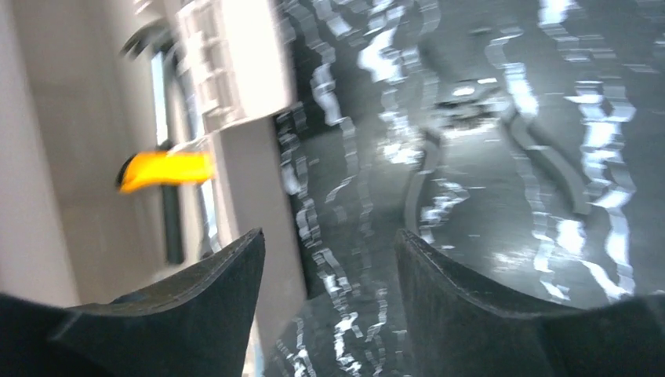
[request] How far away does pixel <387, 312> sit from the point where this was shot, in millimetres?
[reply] 294
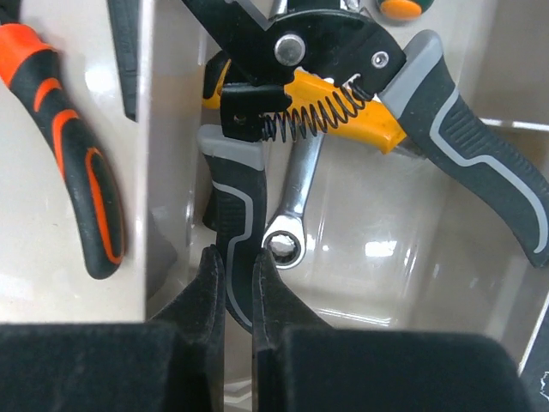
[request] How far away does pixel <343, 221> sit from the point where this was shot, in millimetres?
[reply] 263
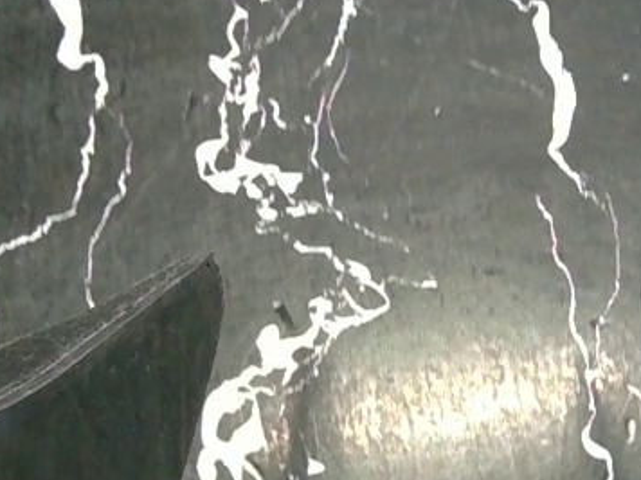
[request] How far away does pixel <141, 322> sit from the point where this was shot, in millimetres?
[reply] 115
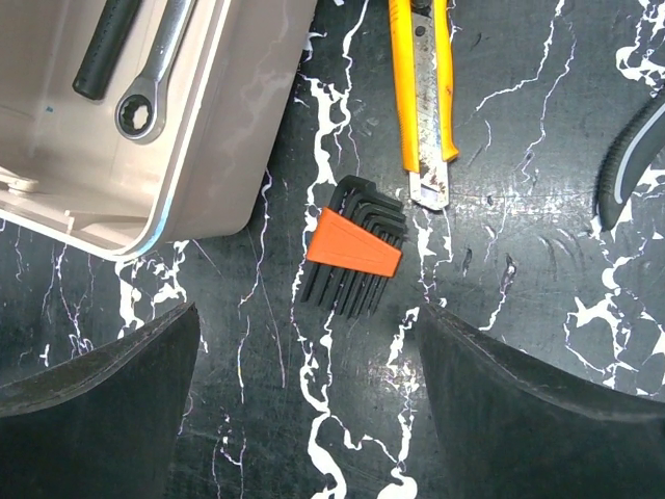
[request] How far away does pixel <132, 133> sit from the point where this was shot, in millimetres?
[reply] 284
